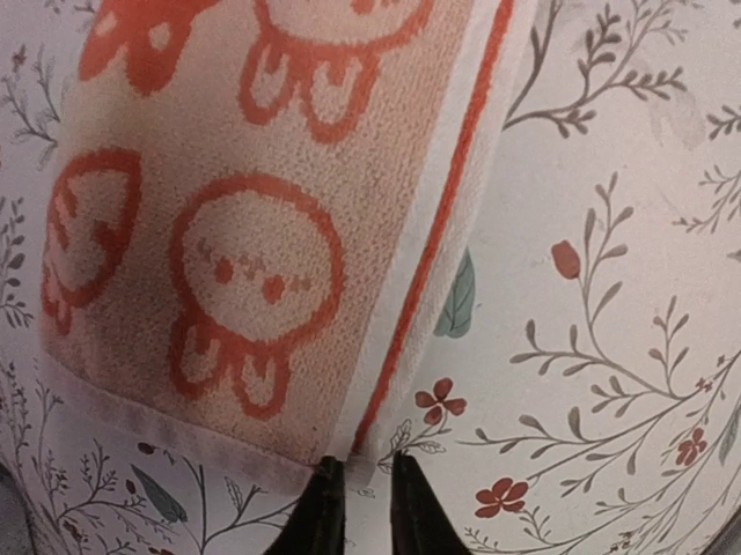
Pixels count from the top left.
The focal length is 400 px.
the towel at (273, 161) offset above or below gripper aim (wrist camera) = 0.071 m up.
the towel at (273, 161) sideways correction = 0.025 m to the left.
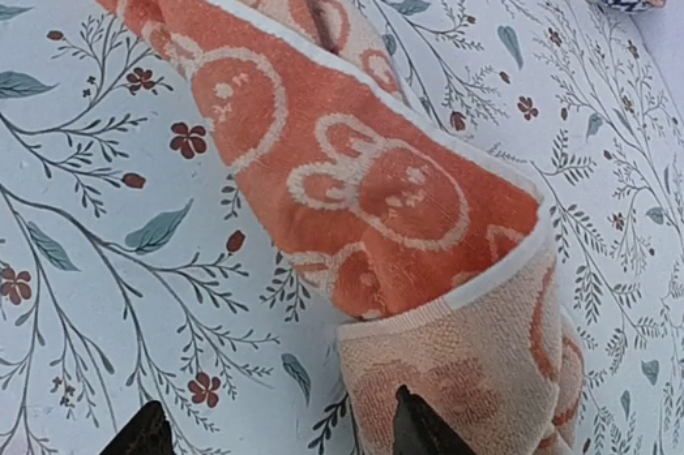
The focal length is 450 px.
the towel at (377, 205) offset above or below gripper aim (wrist camera) = 0.016 m up.
the towel at (377, 205) sideways correction = 0.035 m to the right.
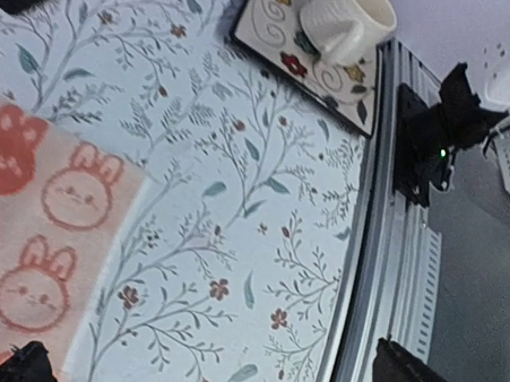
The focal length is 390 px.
the towel at (2, 262) sideways correction = 0.136 m to the left.
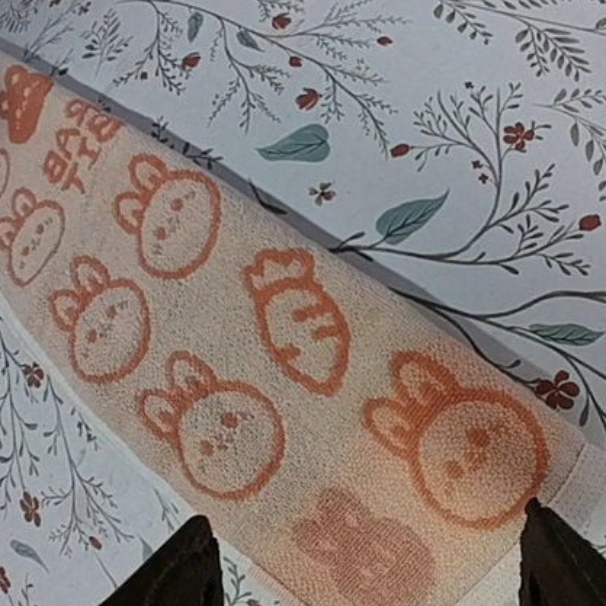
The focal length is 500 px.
the towel at (343, 441) sideways correction = 0.009 m to the left.
